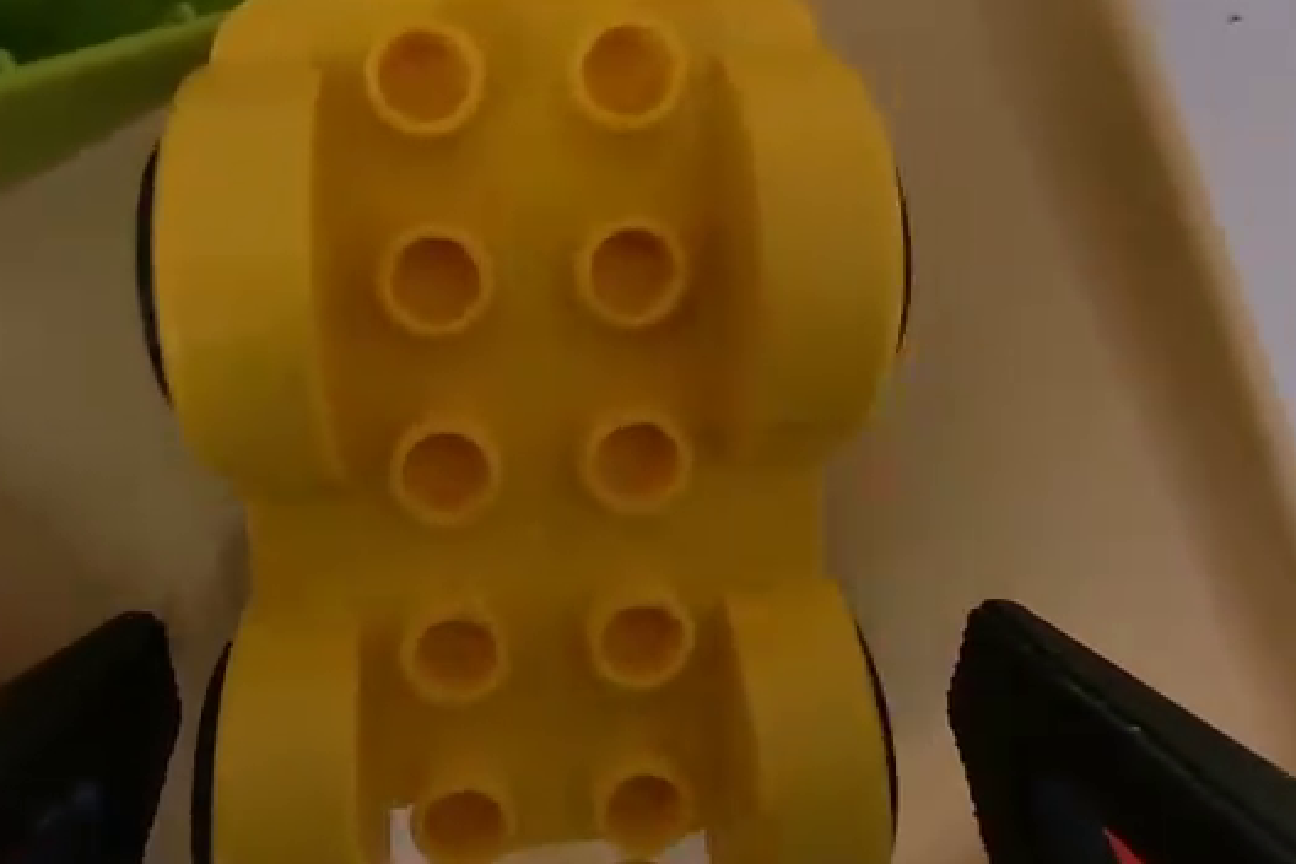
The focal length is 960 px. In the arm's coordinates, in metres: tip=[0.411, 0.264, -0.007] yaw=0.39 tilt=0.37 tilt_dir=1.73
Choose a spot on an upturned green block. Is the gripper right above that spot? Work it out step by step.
Upturned green block: at (30, 133)
Spot straight below the gripper: (568, 661)
Gap right in the image ≈ -0.047 m
Gap up in the image ≈ 0.051 m
Image right, in the arm's axes = (cos(yaw), sin(yaw)) = (cos(0.39), sin(0.39)) = (0.925, 0.380)
Image up, in the arm's axes = (-sin(yaw), cos(yaw)) = (-0.380, 0.925)
Move = gap right · image right + gap up · image up = -0.047 · (0.925, 0.380) + 0.051 · (-0.380, 0.925) = (-0.063, 0.029) m
Goal = tip + move = (0.411, 0.264) + (-0.063, 0.029) = (0.348, 0.293) m
Length of the move = √((-0.063)² + 0.029²) = 0.069 m
Lined up (within 0.02 m)? 0.069 ≥ 0.02, so no
